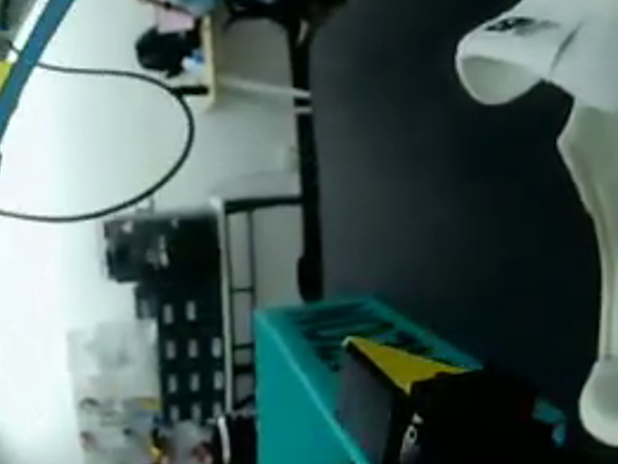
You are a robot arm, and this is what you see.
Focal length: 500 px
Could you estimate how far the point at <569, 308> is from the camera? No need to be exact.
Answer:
13in or so.
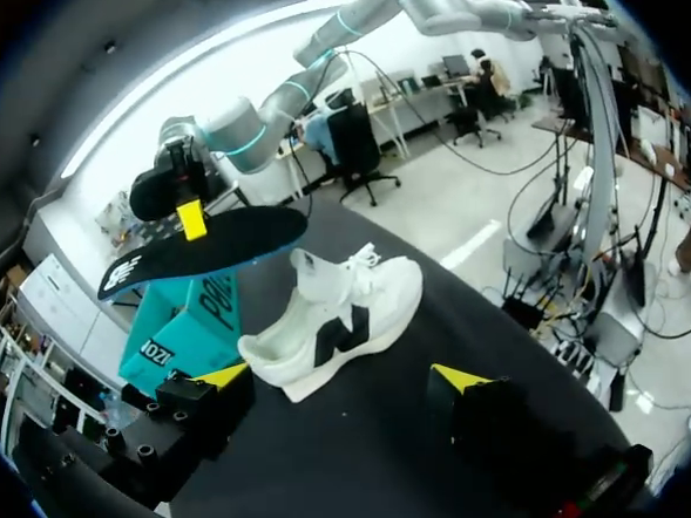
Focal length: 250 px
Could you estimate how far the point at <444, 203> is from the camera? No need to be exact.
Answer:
75in or so.
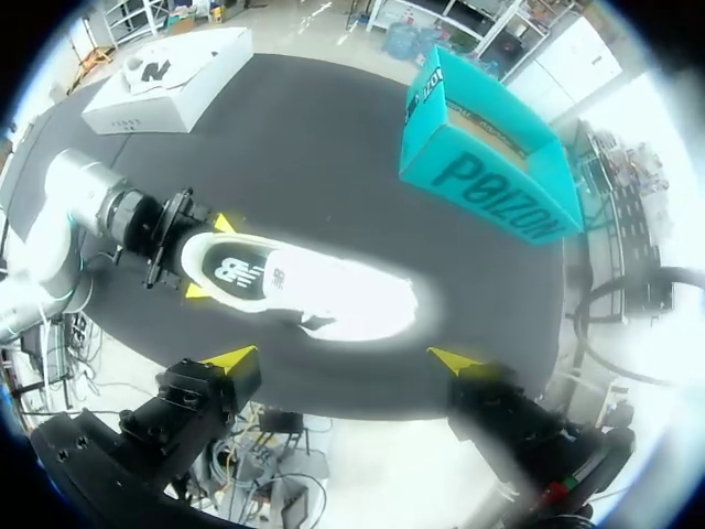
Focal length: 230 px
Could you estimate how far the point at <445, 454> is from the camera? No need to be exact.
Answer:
43in or so.
